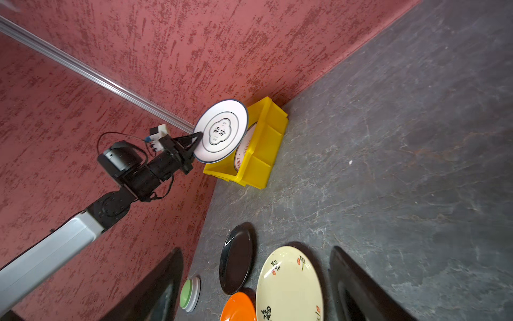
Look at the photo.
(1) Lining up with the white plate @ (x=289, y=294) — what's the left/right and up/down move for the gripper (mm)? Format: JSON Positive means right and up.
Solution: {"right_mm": 66, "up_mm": -258}
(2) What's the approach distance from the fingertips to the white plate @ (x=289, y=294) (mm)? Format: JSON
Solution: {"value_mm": 117}
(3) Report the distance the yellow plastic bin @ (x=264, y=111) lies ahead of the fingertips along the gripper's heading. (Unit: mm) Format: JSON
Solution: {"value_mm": 438}
